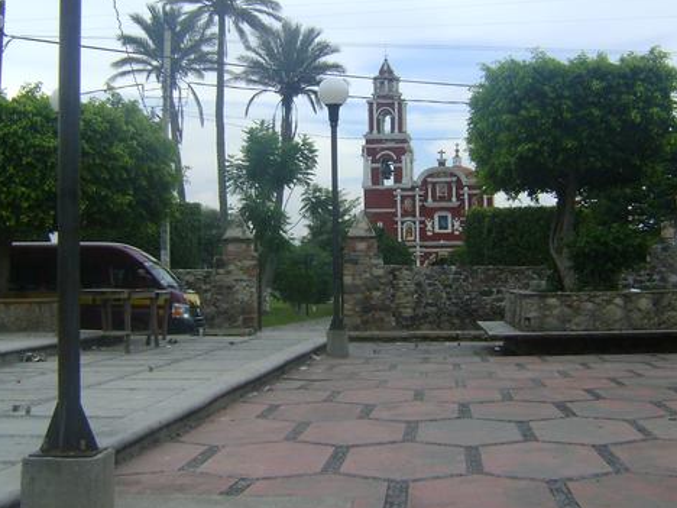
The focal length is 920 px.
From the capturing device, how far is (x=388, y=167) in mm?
64684

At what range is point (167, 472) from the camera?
176 inches

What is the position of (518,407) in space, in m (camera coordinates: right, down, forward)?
(1.26, 1.07, 6.43)

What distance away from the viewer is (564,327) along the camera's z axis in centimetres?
1306

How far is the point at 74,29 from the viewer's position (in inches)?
130

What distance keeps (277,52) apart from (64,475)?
3695 centimetres

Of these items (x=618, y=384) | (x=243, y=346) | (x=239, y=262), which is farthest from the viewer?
(x=239, y=262)

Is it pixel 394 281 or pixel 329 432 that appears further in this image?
pixel 394 281

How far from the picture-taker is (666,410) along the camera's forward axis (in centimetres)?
615

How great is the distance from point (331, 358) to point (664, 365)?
3.99m

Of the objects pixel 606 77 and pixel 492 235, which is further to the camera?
pixel 492 235

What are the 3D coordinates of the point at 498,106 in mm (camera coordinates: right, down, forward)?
(2915, -2690, 16523)

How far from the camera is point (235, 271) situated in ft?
64.2

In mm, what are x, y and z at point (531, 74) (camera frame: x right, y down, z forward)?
(3441, -3196, 16117)

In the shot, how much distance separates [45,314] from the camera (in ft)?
42.7

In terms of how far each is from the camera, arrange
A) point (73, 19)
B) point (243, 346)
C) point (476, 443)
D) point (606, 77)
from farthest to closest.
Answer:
point (606, 77) > point (243, 346) > point (476, 443) > point (73, 19)

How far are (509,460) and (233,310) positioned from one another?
15.2m

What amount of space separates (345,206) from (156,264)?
79.0 feet

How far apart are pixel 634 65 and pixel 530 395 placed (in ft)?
35.9

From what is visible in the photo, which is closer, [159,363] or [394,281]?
[159,363]

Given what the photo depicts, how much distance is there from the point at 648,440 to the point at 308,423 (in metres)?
2.08

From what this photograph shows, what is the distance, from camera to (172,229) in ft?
99.1

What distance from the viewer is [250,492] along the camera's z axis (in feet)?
13.2
